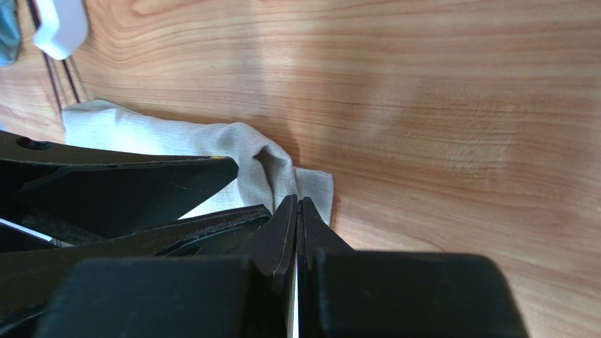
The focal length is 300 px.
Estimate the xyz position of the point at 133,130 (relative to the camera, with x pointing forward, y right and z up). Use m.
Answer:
(0.214, -0.116, 0.027)

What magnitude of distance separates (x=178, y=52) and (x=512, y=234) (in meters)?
0.18

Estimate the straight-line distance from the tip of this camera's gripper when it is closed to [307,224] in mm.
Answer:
46

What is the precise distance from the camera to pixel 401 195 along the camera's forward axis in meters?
0.13

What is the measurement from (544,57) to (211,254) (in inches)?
5.01

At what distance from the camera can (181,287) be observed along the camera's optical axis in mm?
32

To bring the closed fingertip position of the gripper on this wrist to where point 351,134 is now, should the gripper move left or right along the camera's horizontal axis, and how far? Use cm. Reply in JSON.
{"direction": "right", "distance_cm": 2.4}

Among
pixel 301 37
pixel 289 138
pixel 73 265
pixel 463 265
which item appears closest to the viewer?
pixel 463 265

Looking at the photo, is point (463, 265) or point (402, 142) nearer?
point (463, 265)

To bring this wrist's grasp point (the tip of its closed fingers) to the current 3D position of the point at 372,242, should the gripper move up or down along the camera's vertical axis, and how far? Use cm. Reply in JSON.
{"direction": "down", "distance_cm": 1.8}

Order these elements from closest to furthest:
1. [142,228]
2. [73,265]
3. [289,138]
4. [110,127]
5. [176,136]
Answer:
[73,265]
[142,228]
[289,138]
[176,136]
[110,127]

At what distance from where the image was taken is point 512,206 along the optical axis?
102 mm

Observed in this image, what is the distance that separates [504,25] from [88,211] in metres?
0.16

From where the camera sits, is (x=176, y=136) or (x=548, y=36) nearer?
(x=548, y=36)

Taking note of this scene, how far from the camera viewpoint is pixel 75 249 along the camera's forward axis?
8.4cm

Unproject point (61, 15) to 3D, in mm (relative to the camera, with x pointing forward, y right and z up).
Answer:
(209, -164, 107)

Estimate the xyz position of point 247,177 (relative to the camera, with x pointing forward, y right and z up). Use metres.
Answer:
(0.156, -0.025, -0.005)

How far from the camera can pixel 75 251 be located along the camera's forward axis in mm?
83

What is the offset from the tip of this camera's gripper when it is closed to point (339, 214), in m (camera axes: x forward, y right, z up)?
(0.001, 0.022, -0.006)

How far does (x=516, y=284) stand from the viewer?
11.2cm

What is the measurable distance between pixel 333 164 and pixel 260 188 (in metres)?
0.04

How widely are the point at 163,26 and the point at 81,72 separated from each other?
0.14 metres

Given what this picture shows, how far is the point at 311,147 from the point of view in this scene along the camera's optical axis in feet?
0.47

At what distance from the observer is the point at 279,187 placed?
0.16 meters

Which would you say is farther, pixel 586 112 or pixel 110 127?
pixel 110 127

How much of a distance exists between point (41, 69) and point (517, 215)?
43.1 cm

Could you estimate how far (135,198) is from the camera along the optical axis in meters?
0.13
